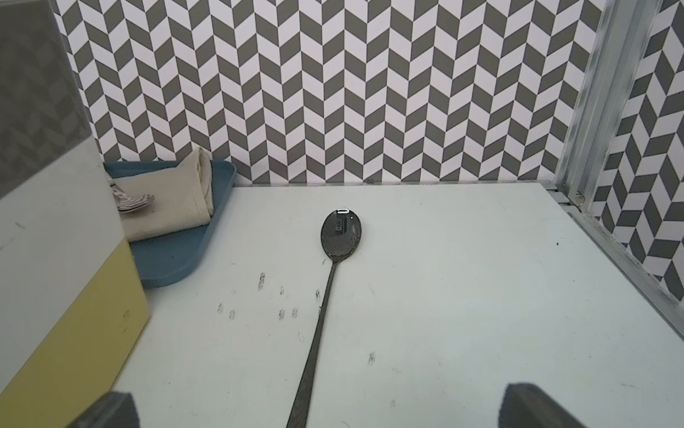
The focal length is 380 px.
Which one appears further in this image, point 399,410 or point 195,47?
point 195,47

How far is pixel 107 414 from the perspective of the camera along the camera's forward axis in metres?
0.076

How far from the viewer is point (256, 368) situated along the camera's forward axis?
0.913 ft

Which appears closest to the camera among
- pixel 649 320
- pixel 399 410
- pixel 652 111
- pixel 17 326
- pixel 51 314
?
pixel 17 326

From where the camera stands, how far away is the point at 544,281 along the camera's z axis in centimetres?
37.9

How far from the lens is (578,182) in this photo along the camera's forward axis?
50.1 cm

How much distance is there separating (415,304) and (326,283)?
0.078 m

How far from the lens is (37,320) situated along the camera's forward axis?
0.182m

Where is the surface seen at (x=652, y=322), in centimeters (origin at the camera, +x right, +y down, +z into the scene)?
(24.3, 7.8, 34.9)

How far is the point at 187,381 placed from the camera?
0.865ft

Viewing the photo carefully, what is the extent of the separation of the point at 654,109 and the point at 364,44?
0.952 ft

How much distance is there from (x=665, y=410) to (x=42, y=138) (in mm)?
406

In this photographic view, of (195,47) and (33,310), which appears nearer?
(33,310)

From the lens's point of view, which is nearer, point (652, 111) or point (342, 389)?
point (342, 389)

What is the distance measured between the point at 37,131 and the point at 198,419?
187 millimetres

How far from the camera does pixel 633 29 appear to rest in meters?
0.410

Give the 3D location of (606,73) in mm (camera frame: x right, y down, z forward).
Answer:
(275, -142, 436)

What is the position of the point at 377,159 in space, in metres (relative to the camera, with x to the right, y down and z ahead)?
(0.044, -0.070, 0.511)

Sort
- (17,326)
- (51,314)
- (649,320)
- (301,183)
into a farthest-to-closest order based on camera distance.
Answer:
(301,183)
(649,320)
(51,314)
(17,326)

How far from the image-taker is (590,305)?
0.358 meters

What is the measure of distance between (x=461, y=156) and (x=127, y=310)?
413mm

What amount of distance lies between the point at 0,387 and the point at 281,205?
32.9cm

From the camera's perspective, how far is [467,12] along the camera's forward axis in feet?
1.365
